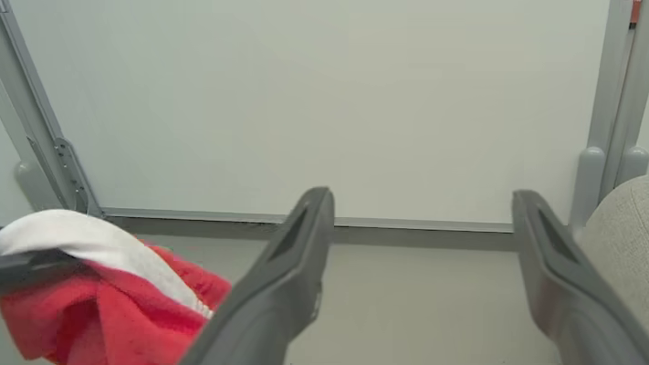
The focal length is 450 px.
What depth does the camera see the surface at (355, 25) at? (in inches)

26 in

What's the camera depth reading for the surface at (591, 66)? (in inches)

23 in

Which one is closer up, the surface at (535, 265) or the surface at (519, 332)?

the surface at (535, 265)

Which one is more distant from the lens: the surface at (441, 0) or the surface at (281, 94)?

the surface at (281, 94)

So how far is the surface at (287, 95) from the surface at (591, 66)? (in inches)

19 in

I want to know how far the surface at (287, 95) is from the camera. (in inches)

30 in

